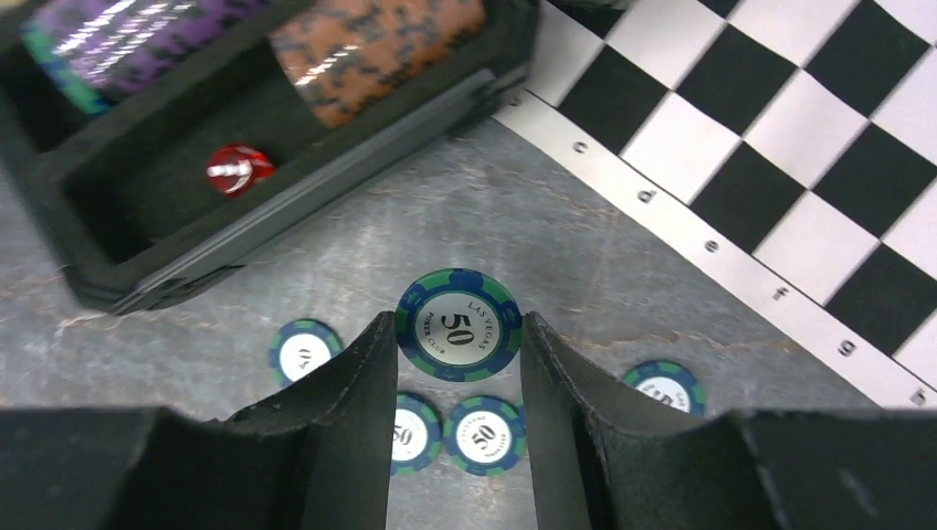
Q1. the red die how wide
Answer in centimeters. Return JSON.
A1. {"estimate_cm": 2.2}

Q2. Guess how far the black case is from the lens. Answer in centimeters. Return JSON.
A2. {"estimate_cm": 18.1}

